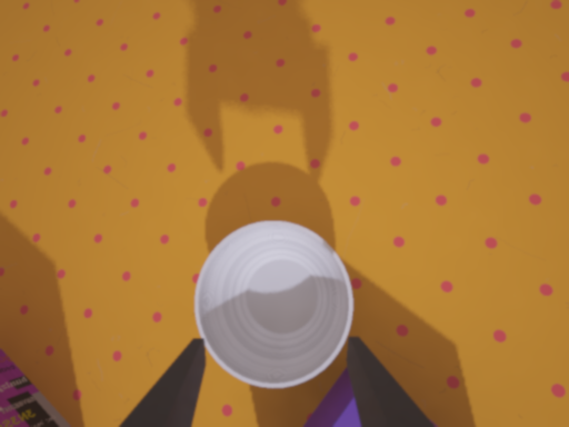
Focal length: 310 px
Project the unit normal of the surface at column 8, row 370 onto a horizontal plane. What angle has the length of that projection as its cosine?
0 deg
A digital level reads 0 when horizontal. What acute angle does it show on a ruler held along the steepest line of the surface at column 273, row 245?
53 deg
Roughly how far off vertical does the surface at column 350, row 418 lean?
90 deg
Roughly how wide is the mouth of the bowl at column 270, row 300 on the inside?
8.9 cm
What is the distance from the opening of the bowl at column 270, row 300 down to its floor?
3.8 cm
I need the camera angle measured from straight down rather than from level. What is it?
14 deg
